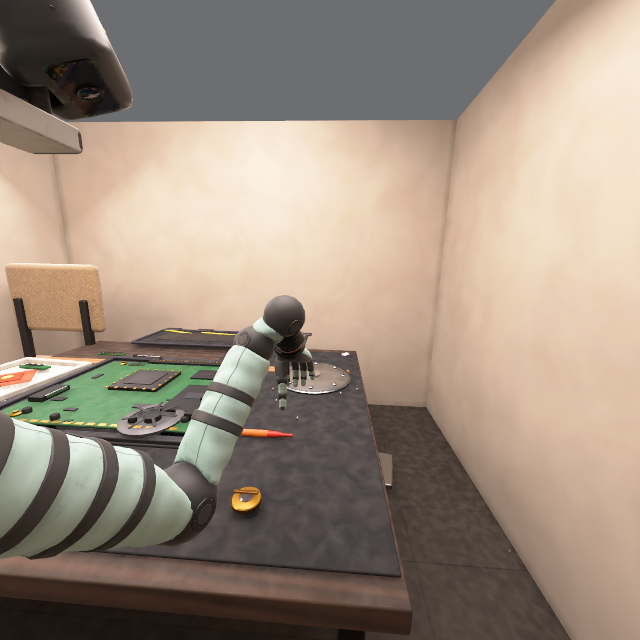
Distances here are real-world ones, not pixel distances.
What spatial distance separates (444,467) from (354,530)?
1537mm

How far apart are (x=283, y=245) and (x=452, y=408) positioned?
189.6cm

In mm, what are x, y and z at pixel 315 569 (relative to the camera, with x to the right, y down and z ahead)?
(-9, 495, 551)

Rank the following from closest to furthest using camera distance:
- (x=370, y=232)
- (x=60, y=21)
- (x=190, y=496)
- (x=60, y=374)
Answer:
(x=60, y=21) < (x=190, y=496) < (x=60, y=374) < (x=370, y=232)

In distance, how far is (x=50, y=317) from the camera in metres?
1.97

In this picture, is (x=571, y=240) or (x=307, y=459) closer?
(x=307, y=459)

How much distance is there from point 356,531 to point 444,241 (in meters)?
2.28

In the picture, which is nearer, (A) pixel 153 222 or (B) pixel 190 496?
(B) pixel 190 496

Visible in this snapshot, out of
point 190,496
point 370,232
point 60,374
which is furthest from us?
point 370,232

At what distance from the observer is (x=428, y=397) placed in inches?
102.71

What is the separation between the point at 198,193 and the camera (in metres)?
2.40

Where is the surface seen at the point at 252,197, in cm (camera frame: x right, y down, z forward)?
(-57.9, -105.0, 238.1)

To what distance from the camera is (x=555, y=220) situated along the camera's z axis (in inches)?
45.35

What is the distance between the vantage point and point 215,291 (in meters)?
2.56

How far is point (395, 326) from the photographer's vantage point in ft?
8.28

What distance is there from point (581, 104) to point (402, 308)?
1626 millimetres

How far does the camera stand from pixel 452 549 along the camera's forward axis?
1326mm

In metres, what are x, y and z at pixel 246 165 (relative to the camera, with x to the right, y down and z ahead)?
(-0.617, -1.298, 2.334)

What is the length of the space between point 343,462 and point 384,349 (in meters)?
1.81

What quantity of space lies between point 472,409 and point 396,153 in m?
2.01

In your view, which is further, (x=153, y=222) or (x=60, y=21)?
(x=153, y=222)

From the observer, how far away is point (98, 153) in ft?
7.83

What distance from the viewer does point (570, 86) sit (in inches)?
43.26
